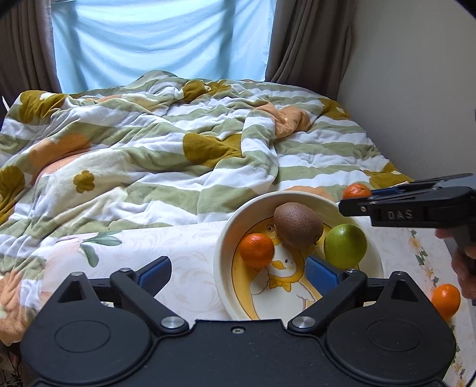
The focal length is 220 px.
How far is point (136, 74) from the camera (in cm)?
102.6
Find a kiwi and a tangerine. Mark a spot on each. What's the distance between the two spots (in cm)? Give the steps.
Kiwi: pixel (298, 225), depth ≈ 23.5 cm
Tangerine: pixel (255, 247), depth ≈ 21.9 cm
Difference in the image plane ≈ 5.2 cm
Depth difference = 23.5 − 21.9 = 1.6 cm
Total distance = √(difference in the image plane² + depth difference²) = √(5.2² + 1.6²) = 5.4 cm
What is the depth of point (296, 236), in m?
0.234
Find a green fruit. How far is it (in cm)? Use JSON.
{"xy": [346, 242], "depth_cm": 21.7}
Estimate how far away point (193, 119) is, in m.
0.755
